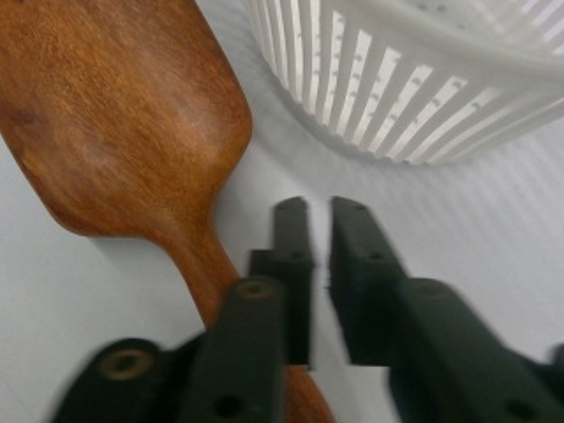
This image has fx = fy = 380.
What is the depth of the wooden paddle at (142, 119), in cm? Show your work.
Physical size ≈ 7.9 cm
Endpoints: (32, 182), (230, 70)
Apparent size = √((230 − 32)² + (182 − 70)²) = 227 px
Distance = focal length × physical size ÷ apparent size = 380 × 7.9 ÷ 227 = 13.2 cm
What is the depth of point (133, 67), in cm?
12.4
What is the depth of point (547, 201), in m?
0.151
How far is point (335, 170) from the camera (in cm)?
15.9
